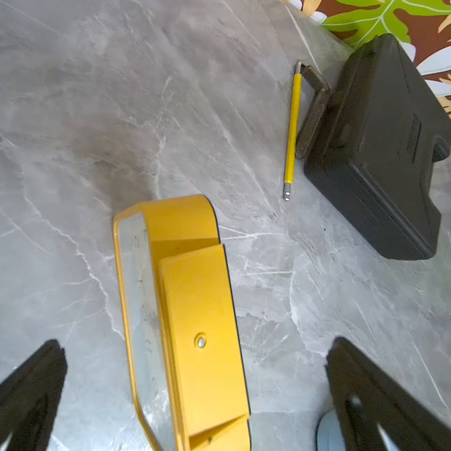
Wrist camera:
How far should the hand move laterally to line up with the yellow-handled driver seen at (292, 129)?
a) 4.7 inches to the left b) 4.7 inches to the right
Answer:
b
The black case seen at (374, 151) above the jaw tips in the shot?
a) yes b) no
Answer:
a
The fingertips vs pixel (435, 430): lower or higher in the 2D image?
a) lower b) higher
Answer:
b
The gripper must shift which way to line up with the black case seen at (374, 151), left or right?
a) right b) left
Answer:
a
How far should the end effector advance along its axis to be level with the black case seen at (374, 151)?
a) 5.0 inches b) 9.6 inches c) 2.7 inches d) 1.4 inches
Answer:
b
